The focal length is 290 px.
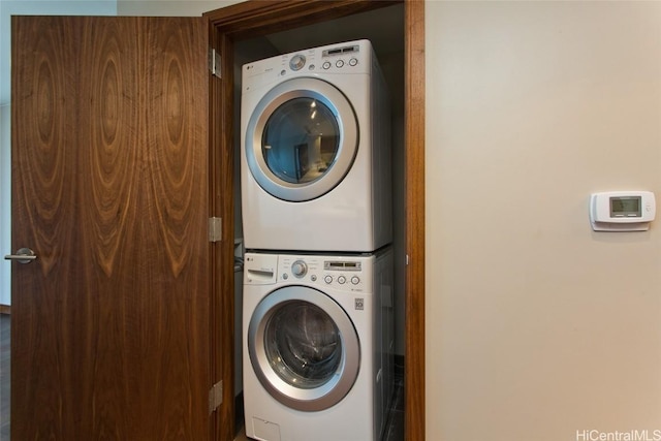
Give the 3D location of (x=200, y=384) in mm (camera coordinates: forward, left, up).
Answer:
(1294, 578, -733)

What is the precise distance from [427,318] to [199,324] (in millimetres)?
968

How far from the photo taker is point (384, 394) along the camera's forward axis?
1466mm

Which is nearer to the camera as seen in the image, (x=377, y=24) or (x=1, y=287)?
(x=377, y=24)

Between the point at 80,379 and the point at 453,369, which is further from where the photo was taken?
the point at 80,379

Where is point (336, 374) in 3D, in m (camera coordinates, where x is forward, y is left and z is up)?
(1.26, -0.02, -0.67)

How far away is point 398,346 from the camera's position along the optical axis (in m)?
2.21

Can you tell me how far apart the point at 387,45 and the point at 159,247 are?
6.36 ft

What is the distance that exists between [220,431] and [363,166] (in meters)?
1.41

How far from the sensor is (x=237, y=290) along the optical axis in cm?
158

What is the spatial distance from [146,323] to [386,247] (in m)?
1.24

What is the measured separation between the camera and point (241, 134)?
4.67 ft

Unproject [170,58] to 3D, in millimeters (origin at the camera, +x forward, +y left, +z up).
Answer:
(1284, 706, 718)

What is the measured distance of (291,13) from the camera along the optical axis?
1.27 meters

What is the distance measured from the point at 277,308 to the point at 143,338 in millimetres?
597

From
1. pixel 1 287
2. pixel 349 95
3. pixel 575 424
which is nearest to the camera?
pixel 575 424

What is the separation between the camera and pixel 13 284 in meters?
1.28

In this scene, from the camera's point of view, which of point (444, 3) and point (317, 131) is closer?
point (444, 3)

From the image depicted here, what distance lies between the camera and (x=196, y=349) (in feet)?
4.24

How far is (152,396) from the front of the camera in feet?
4.22

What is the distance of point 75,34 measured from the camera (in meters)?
1.26

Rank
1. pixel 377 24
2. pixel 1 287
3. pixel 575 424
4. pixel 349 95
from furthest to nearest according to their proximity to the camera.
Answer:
pixel 1 287
pixel 377 24
pixel 349 95
pixel 575 424

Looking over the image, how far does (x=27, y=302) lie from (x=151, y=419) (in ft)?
2.48
